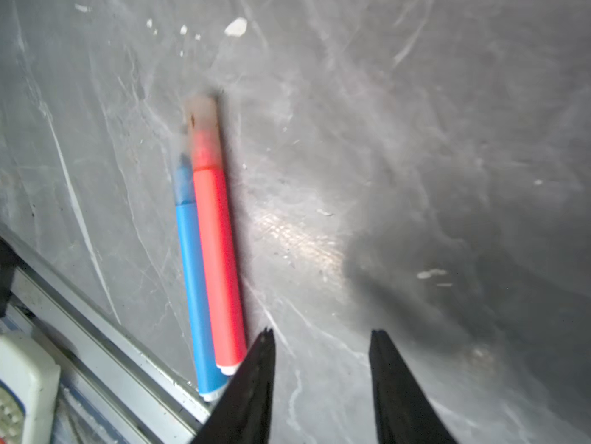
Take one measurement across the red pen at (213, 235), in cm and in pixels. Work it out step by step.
Real span ≈ 1.6 cm
Edge pixels: (199, 237), (231, 233)
Span in the image = sqrt((231 - 199)^2 + (237 - 233)^2) = 32 px
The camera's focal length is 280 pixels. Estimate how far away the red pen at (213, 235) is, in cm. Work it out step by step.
Distance from the camera = focal length * real span / span in the image = 280 * 1.6 / 32 = 14.0 cm
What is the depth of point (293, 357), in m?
0.146
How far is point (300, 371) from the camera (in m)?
0.145
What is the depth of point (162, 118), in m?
0.171
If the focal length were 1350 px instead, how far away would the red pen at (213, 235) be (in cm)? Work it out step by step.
Distance from the camera = focal length * real span / span in the image = 1350 * 1.6 / 32 = 67.5 cm
